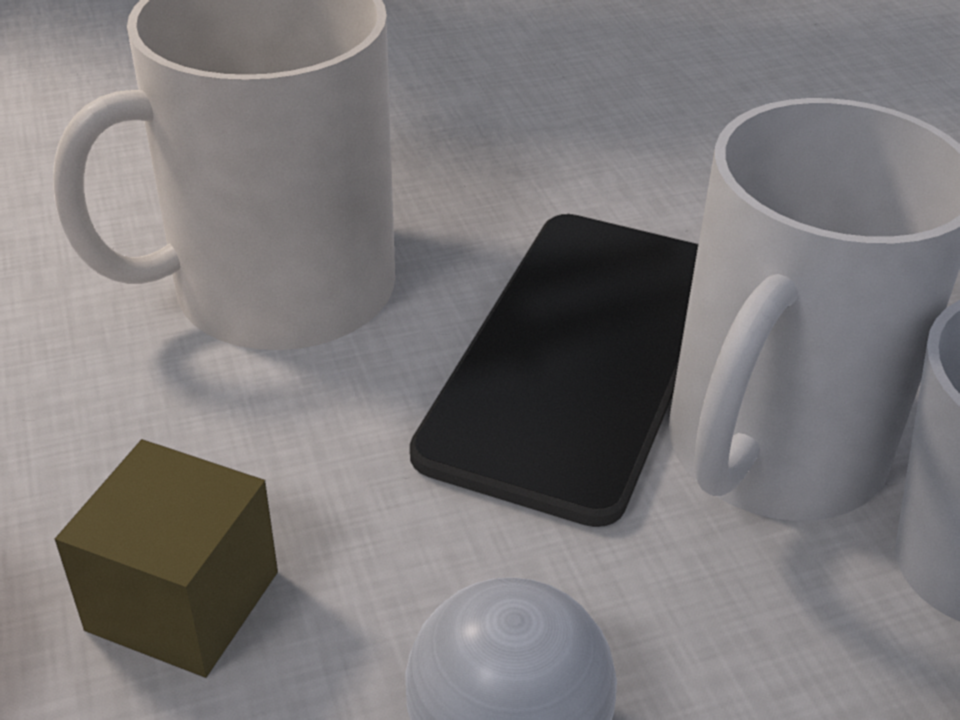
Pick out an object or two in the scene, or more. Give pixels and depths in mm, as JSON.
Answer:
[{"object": "phone", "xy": [566, 374], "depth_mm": 442}]

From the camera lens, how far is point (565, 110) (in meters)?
0.596

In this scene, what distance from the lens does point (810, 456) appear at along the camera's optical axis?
15.09 inches

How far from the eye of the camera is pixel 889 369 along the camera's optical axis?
1.192 feet

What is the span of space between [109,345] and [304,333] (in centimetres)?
7.3

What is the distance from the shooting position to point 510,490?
0.402 metres

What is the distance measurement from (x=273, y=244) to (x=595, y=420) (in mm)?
127

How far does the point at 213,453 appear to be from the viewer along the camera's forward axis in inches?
16.57

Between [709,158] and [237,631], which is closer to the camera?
[237,631]

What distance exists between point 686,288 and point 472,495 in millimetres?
131

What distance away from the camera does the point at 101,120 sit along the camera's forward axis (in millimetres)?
404

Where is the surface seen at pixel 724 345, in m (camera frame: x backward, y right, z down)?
(-0.335, 0.066, -0.004)

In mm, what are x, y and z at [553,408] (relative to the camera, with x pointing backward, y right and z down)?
(-429, 25, 17)

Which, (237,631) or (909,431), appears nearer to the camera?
(237,631)

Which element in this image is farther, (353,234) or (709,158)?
(709,158)

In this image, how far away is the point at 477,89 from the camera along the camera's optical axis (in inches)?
23.98

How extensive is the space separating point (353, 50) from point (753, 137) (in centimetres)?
13.1

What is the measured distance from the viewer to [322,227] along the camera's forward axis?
16.98 inches
